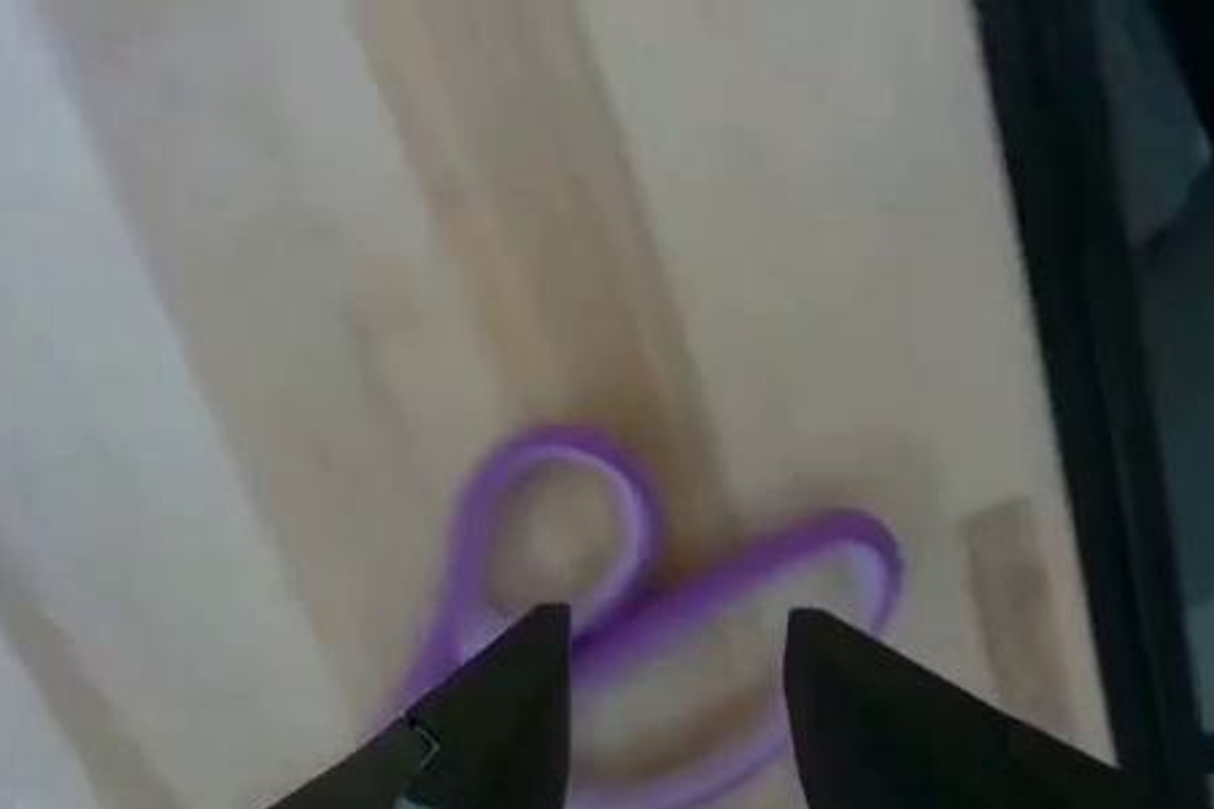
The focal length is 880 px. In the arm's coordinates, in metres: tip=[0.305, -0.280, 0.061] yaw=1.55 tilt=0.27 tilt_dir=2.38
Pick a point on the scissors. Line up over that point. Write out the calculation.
Scissors: pixel (627, 621)
Spot straight below the gripper: (594, 536)
Gap right in the picture ≈ 0.005 m
Gap up in the picture ≈ -0.016 m
Picture right, in the arm's axes = (cos(yaw), sin(yaw)) = (cos(1.55), sin(1.55)) = (0.021, 1.000)
Picture up, in the arm's axes = (-sin(yaw), cos(yaw)) = (-1.000, 0.021)
Move = gap right × picture right + gap up × picture up = 0.005 × (0.021, 1.000) + (-0.016) × (-1.000, 0.021) = (0.016, 0.005) m
Target = tip + move = (0.305, -0.280) + (0.016, 0.005) = (0.321, -0.275) m
Length of the move = √(0.016² + 0.005²) = 0.017 m
Lined up to begin with (within 0.02 m)? 0.017 < 0.02, so yes
